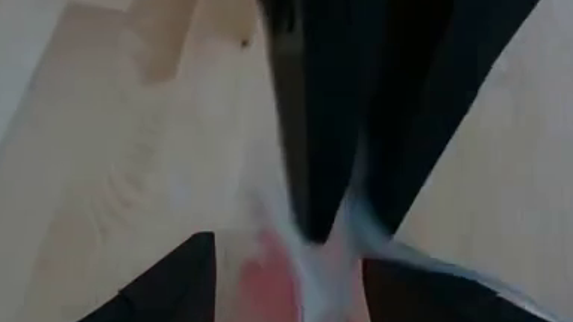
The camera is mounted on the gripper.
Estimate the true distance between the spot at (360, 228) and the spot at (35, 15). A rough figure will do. 30 centimetres.
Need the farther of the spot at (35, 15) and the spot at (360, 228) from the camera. The spot at (35, 15).
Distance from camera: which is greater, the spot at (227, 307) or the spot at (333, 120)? The spot at (227, 307).
